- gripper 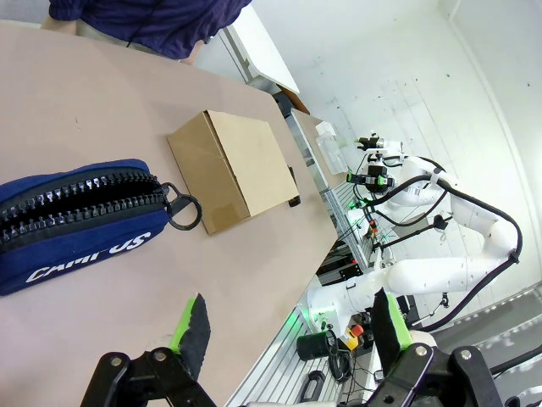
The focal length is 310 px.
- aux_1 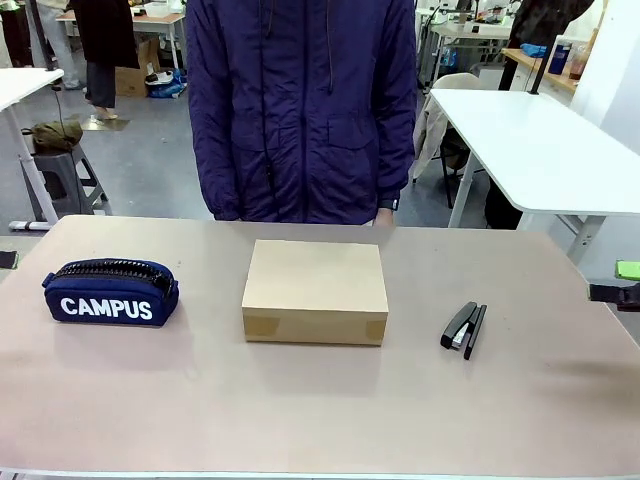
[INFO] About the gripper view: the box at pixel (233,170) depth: 0.45 m
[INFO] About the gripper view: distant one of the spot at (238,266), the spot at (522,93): the spot at (522,93)
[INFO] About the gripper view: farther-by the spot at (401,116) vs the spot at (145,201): 2.78 m
